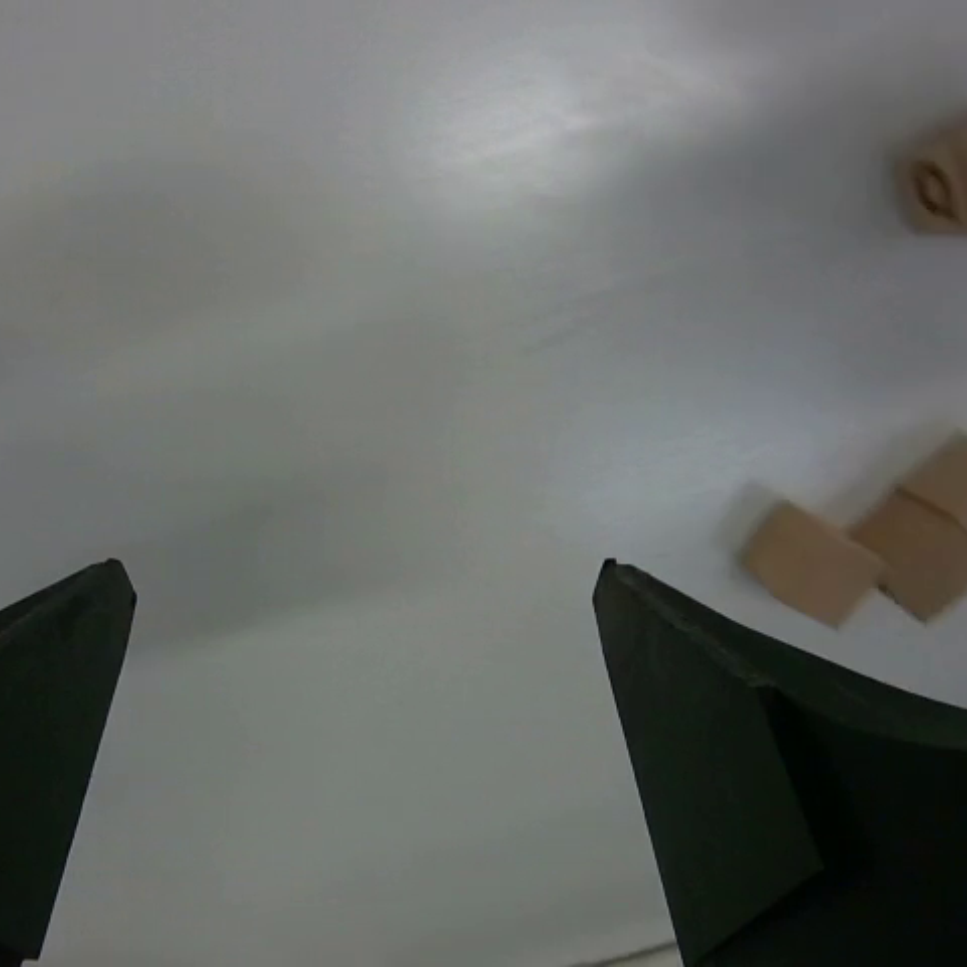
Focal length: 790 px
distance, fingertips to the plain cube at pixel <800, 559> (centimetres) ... 21
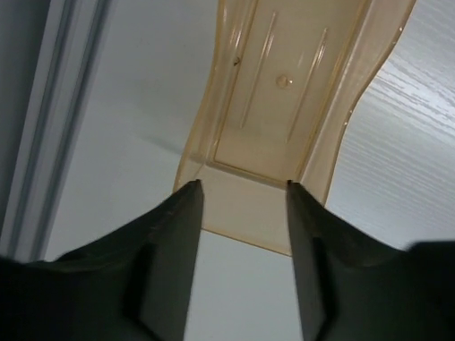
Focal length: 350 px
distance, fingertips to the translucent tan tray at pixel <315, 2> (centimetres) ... 13
